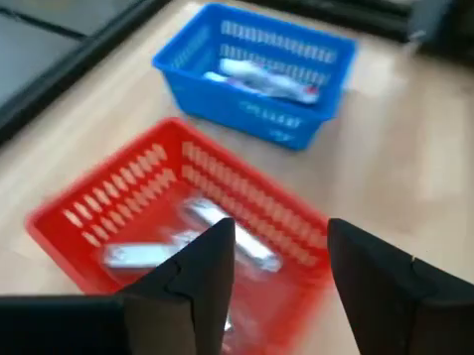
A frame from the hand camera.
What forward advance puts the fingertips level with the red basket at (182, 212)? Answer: ~117 mm
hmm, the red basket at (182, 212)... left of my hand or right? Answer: left
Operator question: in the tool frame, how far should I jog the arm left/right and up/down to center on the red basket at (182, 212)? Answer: left 63 mm, down 48 mm
